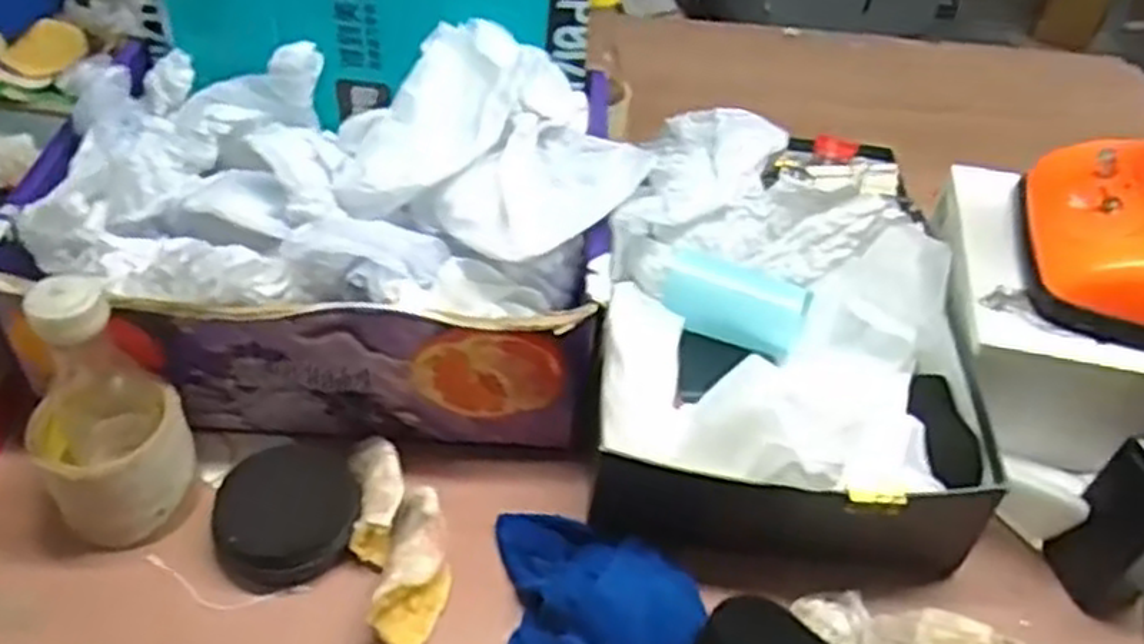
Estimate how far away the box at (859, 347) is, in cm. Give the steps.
Edges: (743, 108), (743, 553)
Physical size ≈ 33.6 cm
Size in the image = 553 - 108 = 445 px
Focal length ≈ 970 px
Distance = focal length × physical size / size in the image = 970 × 33.6 / 445 = 73.2 cm
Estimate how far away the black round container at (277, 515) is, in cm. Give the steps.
Edges: (211, 512), (359, 511)
Physical size ≈ 9.8 cm
Size in the image = √((359 - 211)² + (512 - 511)²) = 148 px
Distance = focal length × physical size / size in the image = 970 × 9.8 / 148 = 64.2 cm
